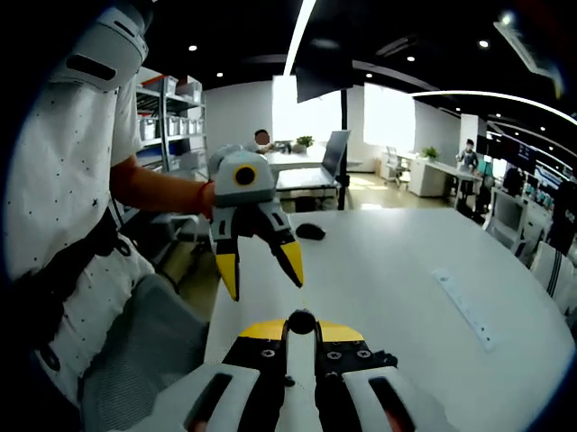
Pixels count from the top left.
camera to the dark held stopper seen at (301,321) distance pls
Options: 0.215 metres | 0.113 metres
0.113 metres
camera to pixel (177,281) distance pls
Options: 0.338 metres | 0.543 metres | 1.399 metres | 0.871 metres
1.399 metres
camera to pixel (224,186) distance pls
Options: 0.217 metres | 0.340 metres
0.217 metres
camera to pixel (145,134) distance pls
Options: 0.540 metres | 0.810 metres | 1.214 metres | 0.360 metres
1.214 metres
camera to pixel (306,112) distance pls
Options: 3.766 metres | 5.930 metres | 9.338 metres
3.766 metres
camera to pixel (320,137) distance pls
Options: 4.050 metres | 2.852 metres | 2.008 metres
4.050 metres
